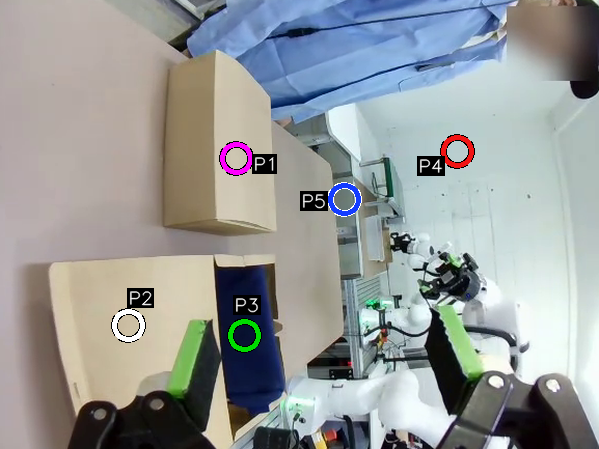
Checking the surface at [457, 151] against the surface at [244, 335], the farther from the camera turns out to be the surface at [457, 151].
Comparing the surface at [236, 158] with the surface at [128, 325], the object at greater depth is the surface at [236, 158].
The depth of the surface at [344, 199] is 2533 millimetres.
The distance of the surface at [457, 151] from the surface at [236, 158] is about 3479 millimetres.
